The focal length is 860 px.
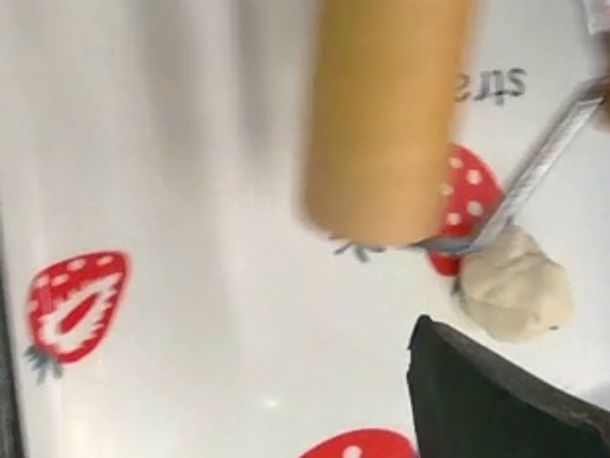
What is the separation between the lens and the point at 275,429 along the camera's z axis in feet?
0.991

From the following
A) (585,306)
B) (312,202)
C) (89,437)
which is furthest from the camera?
(585,306)

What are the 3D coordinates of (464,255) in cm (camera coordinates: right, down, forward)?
(6.1, 1.1, 34.8)

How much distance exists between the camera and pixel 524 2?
35.9cm

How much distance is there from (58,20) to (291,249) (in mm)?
111

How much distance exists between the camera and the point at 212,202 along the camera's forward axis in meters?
0.278

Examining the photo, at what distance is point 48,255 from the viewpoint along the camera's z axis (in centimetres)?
24.5

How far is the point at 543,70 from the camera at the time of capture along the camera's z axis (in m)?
0.369

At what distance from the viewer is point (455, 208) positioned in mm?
346

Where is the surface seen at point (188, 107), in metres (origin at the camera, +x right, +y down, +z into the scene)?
(-0.038, -0.038, 0.269)

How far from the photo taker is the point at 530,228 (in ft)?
1.225

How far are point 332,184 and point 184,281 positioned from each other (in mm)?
72

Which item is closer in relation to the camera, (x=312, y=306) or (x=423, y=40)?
(x=423, y=40)

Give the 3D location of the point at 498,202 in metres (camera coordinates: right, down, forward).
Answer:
(0.076, -0.011, 0.361)

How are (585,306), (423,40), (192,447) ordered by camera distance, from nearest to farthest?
(423,40), (192,447), (585,306)

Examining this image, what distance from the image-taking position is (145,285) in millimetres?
265

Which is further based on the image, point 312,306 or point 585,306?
point 585,306

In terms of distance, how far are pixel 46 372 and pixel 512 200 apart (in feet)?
0.676

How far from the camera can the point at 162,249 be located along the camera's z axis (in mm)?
268

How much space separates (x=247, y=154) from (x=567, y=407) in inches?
7.33

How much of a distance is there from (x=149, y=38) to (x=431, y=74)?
0.093m

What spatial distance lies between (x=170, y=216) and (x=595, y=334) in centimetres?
22.6
